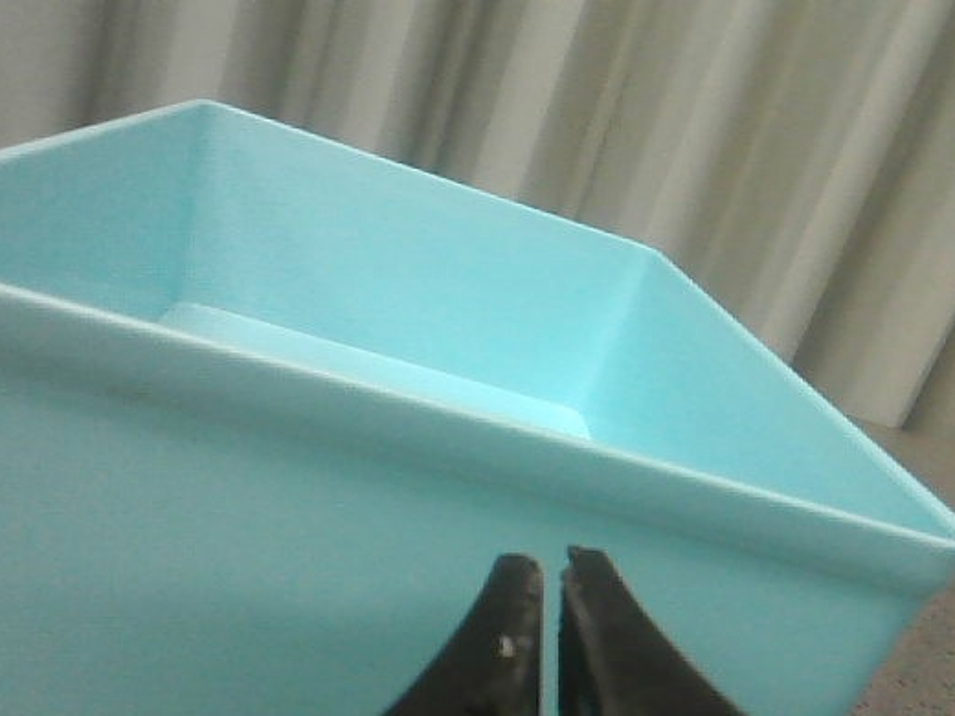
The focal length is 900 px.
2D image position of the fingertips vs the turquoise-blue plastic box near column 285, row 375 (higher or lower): lower
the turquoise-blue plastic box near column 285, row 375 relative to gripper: 47 mm to the left, 19 mm up and 60 mm forward
